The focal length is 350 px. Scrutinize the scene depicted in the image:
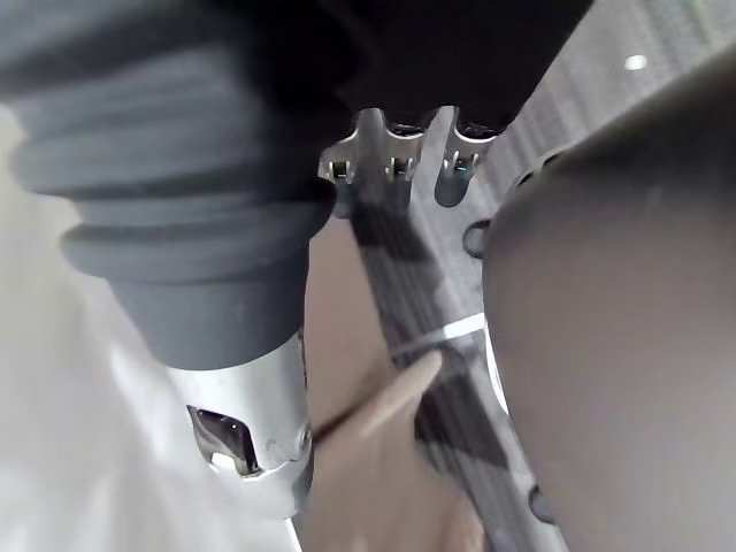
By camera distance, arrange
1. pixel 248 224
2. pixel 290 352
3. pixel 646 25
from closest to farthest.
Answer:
pixel 248 224
pixel 290 352
pixel 646 25

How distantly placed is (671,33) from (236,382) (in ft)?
2.398

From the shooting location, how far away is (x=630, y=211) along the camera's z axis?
71 mm

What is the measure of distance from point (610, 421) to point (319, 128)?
0.274 ft

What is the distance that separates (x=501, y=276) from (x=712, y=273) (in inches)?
1.81

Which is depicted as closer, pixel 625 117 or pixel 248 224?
pixel 248 224

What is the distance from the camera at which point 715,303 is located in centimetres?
8.0

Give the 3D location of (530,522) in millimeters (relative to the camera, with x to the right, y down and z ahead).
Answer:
(308, 418, 618)

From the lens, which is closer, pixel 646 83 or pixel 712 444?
pixel 712 444

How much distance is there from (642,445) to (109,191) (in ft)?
0.339

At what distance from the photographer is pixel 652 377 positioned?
71 mm

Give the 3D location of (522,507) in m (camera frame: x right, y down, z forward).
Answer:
(0.294, 0.392, 0.621)

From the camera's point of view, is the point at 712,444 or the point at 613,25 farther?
the point at 613,25

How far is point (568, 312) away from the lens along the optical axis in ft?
0.277

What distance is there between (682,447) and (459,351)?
59.0 centimetres

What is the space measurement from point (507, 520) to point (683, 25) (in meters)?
0.834

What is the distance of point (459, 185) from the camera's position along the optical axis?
0.563 ft

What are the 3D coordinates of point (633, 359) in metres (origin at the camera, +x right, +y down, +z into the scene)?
(0.057, 0.015, 0.072)

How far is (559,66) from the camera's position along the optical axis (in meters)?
0.525

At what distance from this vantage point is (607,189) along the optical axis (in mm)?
73

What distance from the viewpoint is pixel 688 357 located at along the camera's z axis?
8.5cm

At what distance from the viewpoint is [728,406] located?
0.066m

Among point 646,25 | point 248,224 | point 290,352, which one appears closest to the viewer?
point 248,224
